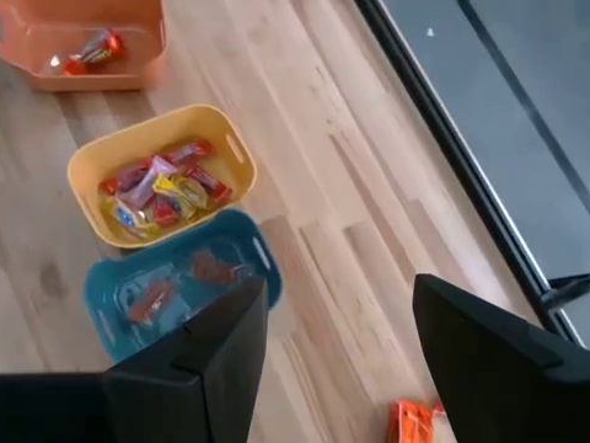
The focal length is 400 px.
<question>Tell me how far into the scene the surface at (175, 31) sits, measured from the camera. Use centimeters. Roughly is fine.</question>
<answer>49 centimeters</answer>
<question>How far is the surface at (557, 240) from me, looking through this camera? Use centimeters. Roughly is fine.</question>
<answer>170 centimeters</answer>
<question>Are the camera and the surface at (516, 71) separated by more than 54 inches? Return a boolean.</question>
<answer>true</answer>
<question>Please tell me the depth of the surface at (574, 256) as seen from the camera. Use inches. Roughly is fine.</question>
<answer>67 inches</answer>
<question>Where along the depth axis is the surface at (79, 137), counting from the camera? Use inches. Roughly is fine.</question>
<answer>17 inches</answer>
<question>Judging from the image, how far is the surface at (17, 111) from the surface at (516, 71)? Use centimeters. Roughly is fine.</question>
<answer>218 centimeters</answer>
